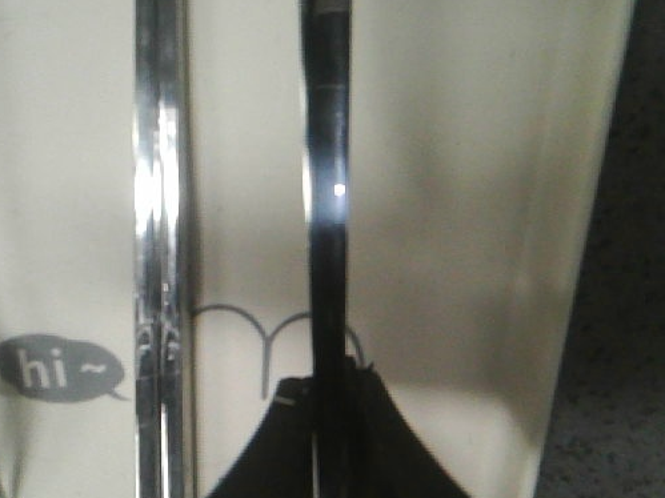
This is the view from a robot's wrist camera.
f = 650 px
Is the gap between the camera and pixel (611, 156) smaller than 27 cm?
yes

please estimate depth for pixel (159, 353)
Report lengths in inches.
6.0

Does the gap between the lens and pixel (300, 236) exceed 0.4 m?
no

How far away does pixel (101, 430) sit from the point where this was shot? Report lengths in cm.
16.3

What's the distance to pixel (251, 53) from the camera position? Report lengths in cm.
13.4

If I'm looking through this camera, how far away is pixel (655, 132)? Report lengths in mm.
135

